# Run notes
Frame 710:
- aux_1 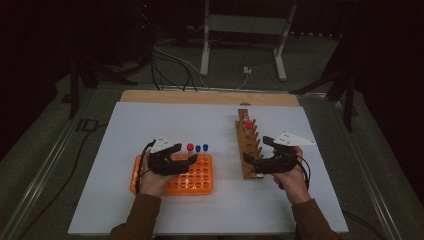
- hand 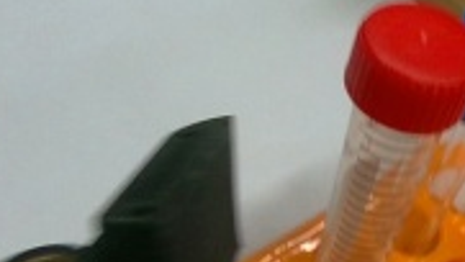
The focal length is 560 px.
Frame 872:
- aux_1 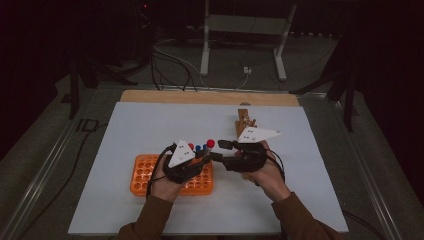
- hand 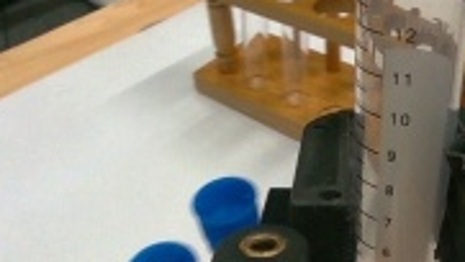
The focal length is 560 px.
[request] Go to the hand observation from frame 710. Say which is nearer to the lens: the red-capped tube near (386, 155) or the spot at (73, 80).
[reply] the red-capped tube near (386, 155)
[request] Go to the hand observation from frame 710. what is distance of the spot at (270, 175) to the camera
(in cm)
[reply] 21.4 centimeters
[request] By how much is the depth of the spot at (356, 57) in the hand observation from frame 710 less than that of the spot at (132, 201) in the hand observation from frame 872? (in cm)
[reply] 23.1 centimeters
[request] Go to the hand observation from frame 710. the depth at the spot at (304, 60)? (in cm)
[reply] 25.9 centimeters
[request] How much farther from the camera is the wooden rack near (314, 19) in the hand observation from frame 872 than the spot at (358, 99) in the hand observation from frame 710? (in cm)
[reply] 18.5 centimeters
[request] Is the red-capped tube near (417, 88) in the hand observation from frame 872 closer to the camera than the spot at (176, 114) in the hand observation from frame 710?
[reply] yes
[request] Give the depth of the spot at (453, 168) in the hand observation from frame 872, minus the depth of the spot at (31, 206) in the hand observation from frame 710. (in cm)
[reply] -12.7 centimeters
